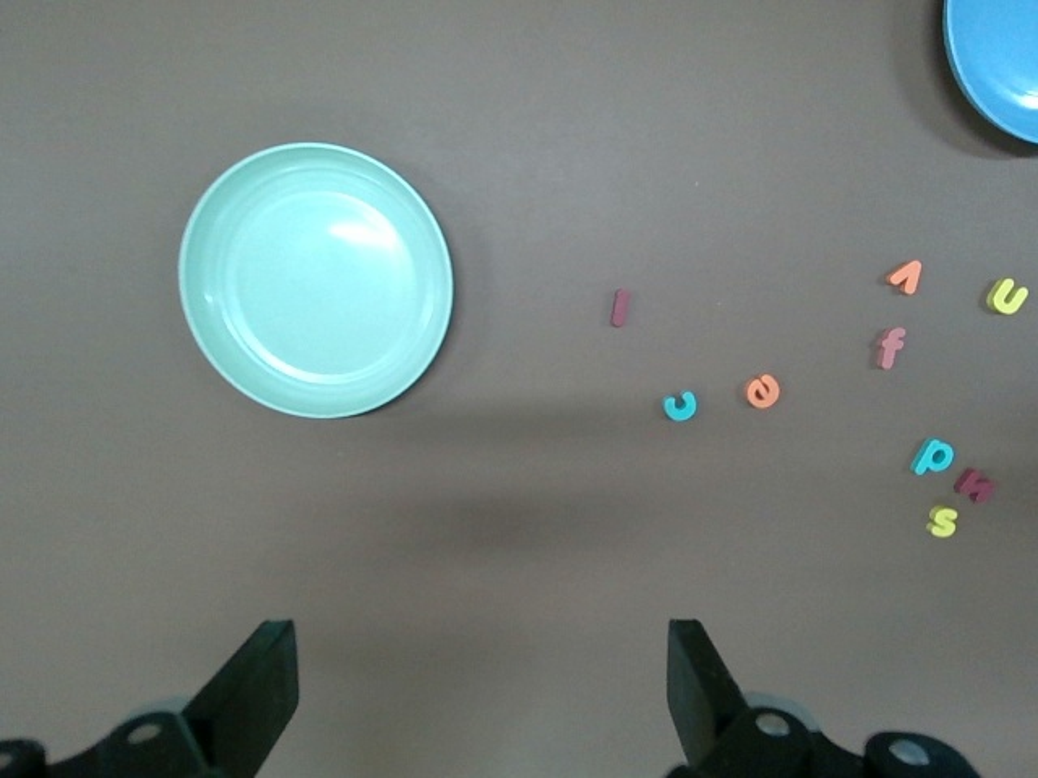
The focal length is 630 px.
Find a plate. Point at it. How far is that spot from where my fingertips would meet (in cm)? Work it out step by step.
Where the fingertips would meet: pixel (484, 633), depth ≈ 16.4 cm
Plate: pixel (318, 284), depth ≈ 47.4 cm
Forward = object depth - fingertip depth = 47.4 - 16.4 = 31.0 cm
Right of the fingertips ≈ -14.5 cm
Down from the fingertips ≈ -14.7 cm
Straight-line distance = √(forward² + right² + down²) = √(31.0² + (-14.5)² + (-14.7)²) = 37.2 cm
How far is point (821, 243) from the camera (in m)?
0.483
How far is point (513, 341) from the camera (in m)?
0.491
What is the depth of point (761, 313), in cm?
49.2
